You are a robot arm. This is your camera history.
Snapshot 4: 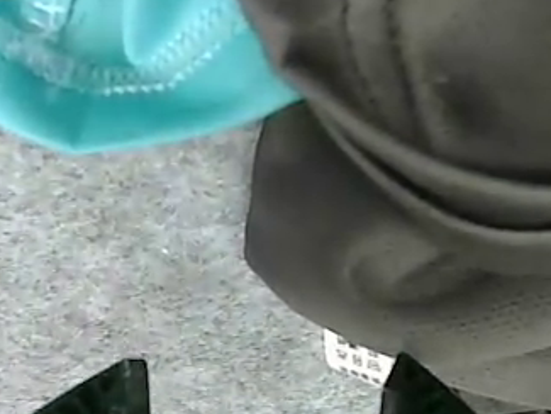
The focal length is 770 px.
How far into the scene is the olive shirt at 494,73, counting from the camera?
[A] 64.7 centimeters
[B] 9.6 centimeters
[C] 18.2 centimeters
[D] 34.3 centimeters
[B]

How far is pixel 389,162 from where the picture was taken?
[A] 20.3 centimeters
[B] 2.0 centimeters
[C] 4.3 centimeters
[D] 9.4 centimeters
[D]

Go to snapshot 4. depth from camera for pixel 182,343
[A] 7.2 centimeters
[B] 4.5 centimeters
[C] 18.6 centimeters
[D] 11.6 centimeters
[C]

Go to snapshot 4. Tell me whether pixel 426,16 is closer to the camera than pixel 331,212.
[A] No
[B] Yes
[B]

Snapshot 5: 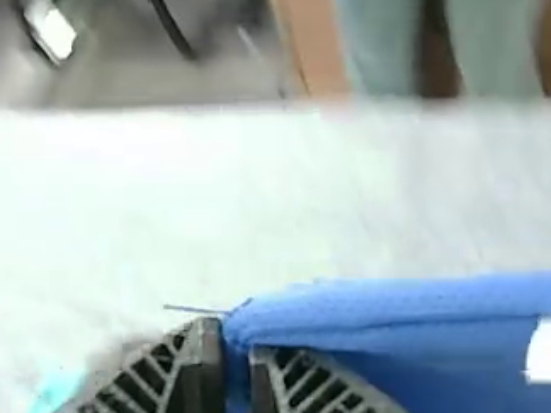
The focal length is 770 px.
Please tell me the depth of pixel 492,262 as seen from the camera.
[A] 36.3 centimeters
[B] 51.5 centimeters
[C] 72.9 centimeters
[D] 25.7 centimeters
[B]

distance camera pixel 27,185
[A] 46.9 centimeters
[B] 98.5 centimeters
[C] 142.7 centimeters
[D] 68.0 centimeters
[D]

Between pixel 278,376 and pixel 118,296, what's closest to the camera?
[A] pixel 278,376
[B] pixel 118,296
[A]

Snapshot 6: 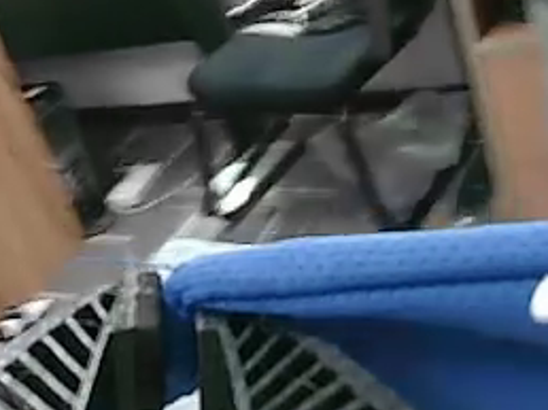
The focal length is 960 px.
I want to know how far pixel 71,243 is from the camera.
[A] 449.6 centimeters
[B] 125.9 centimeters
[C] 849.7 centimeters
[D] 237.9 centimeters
[D]

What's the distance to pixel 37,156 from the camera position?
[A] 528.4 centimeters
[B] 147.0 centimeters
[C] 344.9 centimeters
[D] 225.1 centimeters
[D]

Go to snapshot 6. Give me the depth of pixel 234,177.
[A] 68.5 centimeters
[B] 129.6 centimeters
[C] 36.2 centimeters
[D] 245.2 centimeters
[D]

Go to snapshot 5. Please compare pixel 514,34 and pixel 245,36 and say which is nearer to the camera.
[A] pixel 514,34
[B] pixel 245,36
[A]

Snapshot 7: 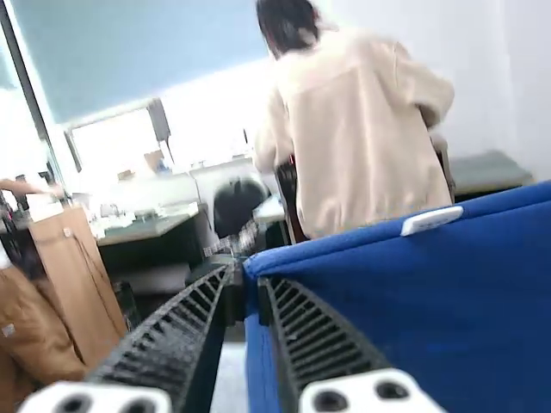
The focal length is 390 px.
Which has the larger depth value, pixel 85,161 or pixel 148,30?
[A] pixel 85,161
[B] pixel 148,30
[A]

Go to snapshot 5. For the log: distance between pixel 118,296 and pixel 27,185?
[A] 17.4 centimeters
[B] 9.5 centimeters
[A]

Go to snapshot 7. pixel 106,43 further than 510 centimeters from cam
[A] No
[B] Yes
[A]

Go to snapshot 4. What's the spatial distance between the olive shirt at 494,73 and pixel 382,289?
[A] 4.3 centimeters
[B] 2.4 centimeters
[A]

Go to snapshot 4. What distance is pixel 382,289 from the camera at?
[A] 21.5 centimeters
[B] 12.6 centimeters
[B]

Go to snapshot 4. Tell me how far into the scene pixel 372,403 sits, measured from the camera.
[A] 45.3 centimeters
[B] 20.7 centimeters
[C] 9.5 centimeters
[B]

